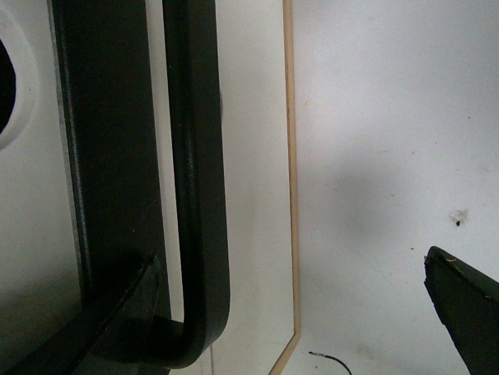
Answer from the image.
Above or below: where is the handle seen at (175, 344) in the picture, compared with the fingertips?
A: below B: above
A
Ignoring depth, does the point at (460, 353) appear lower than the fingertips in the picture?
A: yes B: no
A
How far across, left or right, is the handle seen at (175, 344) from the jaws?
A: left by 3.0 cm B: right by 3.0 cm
A
